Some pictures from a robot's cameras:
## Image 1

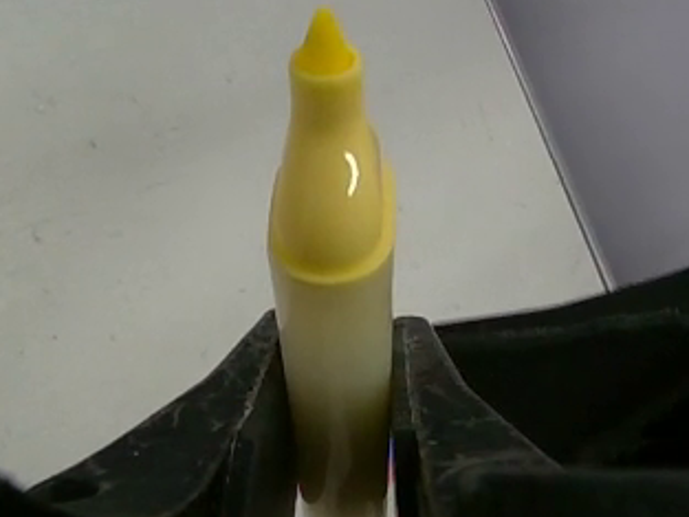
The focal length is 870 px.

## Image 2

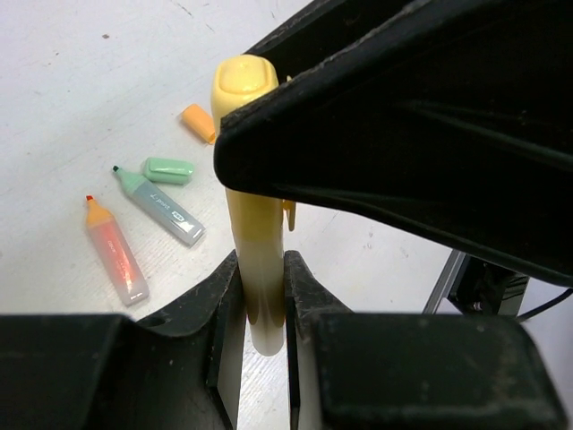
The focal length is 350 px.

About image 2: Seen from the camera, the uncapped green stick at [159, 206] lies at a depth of 13.0 inches.
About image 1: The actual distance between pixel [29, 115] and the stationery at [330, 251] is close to 11.2 inches.
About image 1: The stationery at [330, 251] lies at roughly 3.6 inches from the camera.
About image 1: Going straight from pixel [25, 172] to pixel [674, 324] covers 10.2 inches.
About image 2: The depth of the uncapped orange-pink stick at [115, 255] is 11.8 inches.
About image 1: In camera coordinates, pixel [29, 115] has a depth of 13.5 inches.
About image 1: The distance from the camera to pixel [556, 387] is 6.9 inches.
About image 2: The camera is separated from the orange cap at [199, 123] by 14.6 inches.
